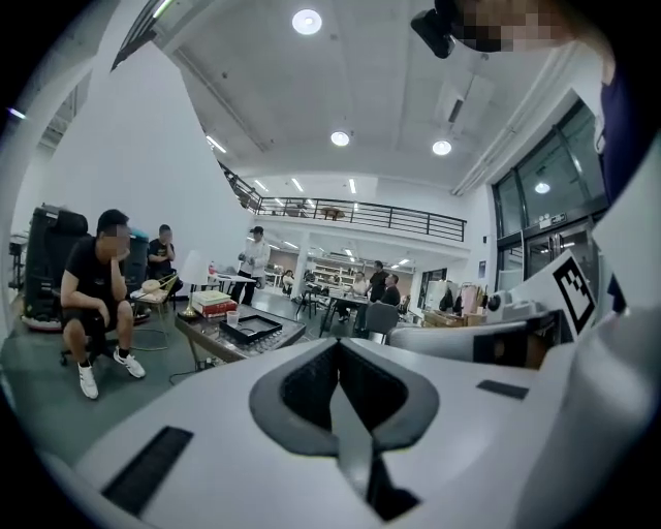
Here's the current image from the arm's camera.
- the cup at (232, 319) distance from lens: 70.9 centimetres
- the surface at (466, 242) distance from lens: 417.9 centimetres
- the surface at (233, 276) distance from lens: 203.4 centimetres
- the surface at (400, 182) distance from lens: 500.8 centimetres
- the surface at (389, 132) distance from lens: 378.4 centimetres
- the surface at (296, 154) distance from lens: 498.4 centimetres
